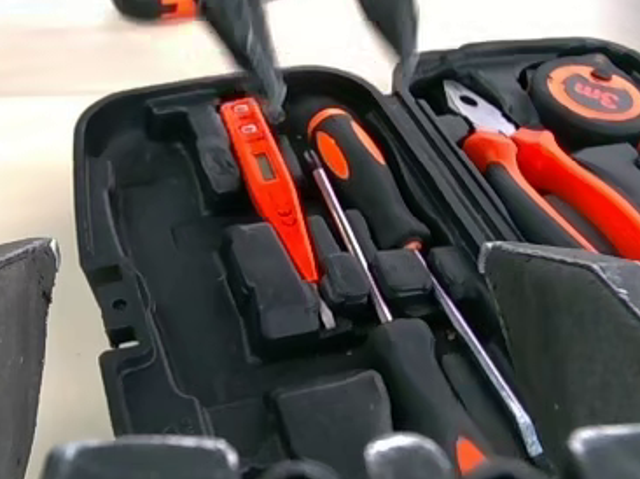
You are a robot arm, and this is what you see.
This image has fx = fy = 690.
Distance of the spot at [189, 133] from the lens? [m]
0.303m.
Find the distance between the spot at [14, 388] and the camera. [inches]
3.0in.
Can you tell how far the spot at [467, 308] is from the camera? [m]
0.252m.
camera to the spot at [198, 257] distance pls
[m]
0.263m.
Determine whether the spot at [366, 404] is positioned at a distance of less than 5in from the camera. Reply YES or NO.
NO.
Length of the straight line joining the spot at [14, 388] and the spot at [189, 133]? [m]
0.237m.
